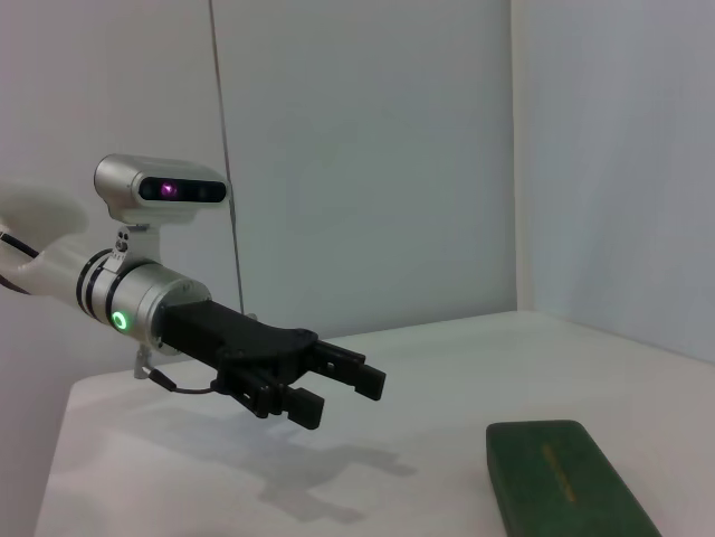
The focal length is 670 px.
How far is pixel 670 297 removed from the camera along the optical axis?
69.2 centimetres

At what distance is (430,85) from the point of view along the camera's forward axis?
834 mm

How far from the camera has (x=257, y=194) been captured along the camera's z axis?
2.532 ft

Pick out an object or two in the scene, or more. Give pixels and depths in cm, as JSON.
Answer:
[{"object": "case", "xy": [564, 474], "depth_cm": 40.5}]

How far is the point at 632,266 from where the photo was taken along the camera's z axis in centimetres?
73.4

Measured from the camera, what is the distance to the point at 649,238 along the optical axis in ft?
2.322

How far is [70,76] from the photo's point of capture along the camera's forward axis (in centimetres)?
67.8

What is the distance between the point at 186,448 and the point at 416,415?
0.627ft

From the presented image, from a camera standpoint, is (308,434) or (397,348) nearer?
(308,434)

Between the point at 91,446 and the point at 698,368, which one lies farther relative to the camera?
the point at 698,368

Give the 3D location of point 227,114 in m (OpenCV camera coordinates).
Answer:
(-0.150, -0.170, 0.741)

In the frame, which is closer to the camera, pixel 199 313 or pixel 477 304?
pixel 199 313

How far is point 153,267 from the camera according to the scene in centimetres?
48.4

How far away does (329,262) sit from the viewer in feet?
2.714

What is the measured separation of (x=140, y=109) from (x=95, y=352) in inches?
10.43

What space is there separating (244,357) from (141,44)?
429mm

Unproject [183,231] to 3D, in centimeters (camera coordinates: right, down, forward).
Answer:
(-20.0, -4.4, 74.7)

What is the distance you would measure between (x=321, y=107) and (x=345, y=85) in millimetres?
40
